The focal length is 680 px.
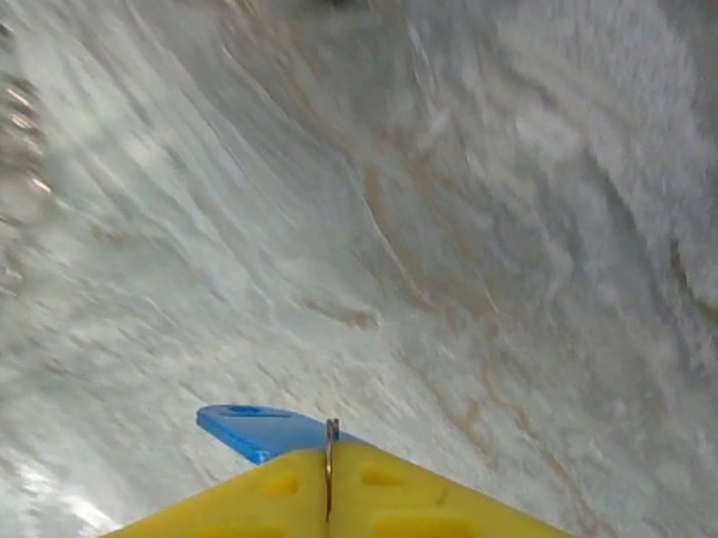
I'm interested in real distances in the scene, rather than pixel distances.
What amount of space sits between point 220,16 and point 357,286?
0.103 metres

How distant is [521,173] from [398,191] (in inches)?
1.65

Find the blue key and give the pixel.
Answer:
[258,429]

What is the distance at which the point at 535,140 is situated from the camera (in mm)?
229

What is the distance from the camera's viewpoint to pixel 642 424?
22.6 centimetres

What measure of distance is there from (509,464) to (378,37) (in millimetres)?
148

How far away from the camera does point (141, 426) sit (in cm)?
21.4

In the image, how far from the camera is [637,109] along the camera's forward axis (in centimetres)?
23.3

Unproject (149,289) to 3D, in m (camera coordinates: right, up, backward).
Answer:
(-0.068, -0.007, -0.217)

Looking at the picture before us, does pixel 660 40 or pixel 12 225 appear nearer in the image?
pixel 12 225

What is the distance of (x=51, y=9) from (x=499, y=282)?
178 millimetres

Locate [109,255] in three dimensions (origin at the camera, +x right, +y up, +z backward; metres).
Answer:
(-0.081, 0.005, -0.217)

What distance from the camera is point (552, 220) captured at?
0.228m

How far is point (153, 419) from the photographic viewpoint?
0.215 m

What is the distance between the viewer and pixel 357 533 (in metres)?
0.070

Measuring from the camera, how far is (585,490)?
0.734 feet

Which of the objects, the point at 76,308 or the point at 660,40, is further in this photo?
the point at 660,40
